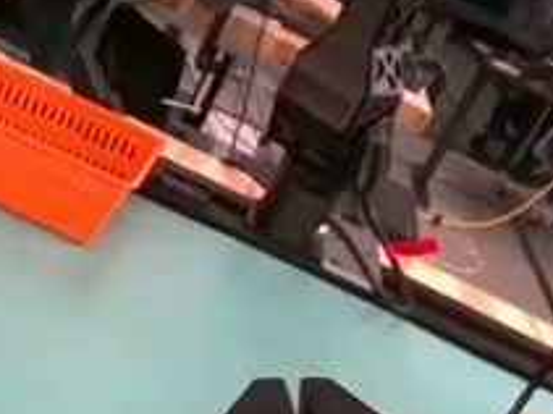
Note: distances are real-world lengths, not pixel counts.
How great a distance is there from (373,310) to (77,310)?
25.9 centimetres

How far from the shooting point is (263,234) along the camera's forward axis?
2.097ft

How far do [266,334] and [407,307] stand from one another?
15.3 centimetres

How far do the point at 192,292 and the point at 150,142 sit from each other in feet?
0.374

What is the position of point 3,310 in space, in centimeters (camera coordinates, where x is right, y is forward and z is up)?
(-13.8, 42.6, -5.2)

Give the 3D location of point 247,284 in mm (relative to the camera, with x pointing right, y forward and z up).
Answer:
(-20, 588, -53)

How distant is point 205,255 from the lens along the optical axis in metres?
0.595

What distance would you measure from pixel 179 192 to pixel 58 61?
0.407 feet

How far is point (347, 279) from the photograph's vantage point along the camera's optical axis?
2.099 feet

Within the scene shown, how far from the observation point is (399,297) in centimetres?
65.2

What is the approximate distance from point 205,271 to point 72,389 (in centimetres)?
18.8

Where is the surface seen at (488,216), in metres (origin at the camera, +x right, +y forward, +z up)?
(0.854, 3.560, -0.042)

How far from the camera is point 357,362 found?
556mm

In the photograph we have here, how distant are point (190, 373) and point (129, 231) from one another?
14.8 cm

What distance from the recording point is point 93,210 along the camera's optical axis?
51.6cm

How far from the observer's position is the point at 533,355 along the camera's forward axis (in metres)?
0.672

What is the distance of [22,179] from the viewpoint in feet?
1.670

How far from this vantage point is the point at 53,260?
1.630 ft
